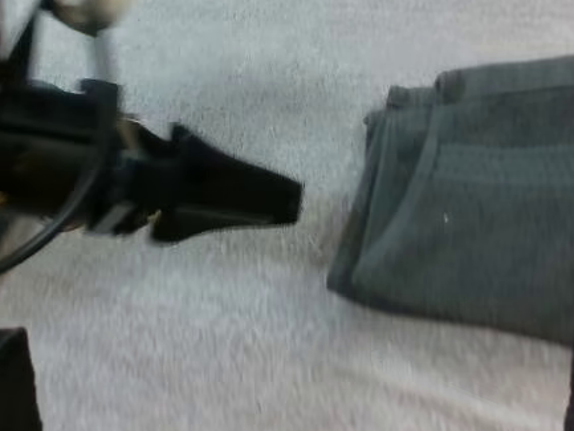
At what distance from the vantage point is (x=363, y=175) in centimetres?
51.5

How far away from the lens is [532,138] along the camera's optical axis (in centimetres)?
48.4

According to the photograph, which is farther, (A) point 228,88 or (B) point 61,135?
(A) point 228,88

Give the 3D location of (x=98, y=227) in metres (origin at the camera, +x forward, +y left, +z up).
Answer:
(0.350, 0.082, -0.005)

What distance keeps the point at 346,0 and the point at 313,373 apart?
27.3cm

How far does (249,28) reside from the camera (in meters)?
0.60

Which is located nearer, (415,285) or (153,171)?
(153,171)

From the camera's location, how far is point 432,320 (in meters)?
0.46

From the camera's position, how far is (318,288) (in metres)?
0.49

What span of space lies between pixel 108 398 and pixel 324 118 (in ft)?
0.75

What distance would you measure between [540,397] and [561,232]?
92 millimetres

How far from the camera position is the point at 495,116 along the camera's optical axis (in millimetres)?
499

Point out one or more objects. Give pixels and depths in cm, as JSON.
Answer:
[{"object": "folded towel", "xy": [509, 204], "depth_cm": 47.4}]

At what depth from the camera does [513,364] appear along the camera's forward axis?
17.17 inches

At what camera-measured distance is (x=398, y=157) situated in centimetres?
51.0

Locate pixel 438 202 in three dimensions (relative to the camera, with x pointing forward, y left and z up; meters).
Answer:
(0.488, -0.090, 0.008)

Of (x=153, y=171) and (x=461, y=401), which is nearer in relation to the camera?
(x=153, y=171)

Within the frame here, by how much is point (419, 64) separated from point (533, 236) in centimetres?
14.5
